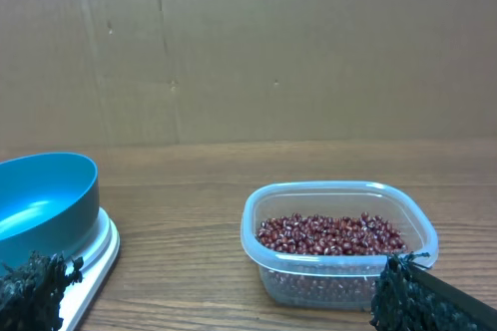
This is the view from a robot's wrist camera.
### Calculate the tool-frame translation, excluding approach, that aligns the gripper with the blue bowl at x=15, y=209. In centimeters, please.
left 25.0 / down 14.4

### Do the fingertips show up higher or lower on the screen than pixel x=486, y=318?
higher

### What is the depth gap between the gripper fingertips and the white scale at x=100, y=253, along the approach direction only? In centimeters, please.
18.9

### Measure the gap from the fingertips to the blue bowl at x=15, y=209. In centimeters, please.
37.9

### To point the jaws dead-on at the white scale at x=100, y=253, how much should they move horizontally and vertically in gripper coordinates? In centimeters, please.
left 13.0 / down 15.8

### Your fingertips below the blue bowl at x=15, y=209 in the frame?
yes

